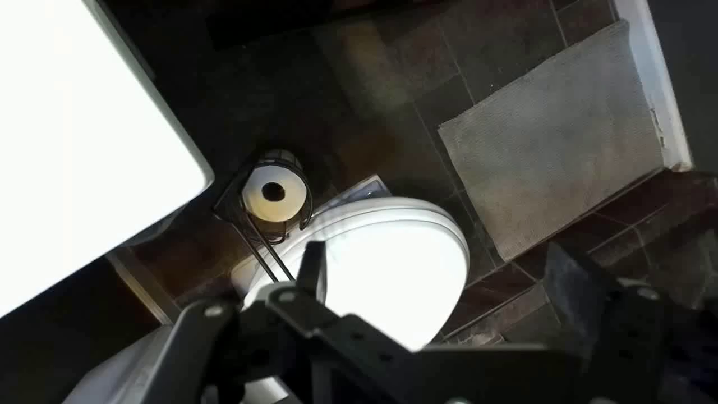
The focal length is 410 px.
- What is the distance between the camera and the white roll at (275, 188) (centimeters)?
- Roughly 87.6 cm.
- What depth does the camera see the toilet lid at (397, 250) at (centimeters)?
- The depth is 79.8 cm.
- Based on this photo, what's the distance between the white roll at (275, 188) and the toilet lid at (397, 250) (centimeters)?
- Looks like 29.1 cm.
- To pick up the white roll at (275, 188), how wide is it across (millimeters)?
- 123 mm, roughly.
